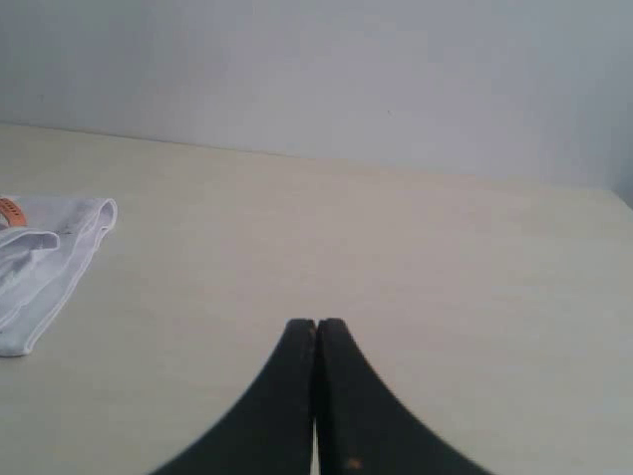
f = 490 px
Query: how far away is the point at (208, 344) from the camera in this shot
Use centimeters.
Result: 37.2 centimeters
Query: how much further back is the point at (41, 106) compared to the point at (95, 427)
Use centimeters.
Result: 35.7 centimeters
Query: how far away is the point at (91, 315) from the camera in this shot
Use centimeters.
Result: 38.1 centimeters
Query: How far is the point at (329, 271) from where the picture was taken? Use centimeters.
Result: 46.6 centimeters
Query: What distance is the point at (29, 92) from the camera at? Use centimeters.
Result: 65.1 centimeters
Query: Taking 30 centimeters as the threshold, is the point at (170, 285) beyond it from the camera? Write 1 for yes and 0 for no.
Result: 1
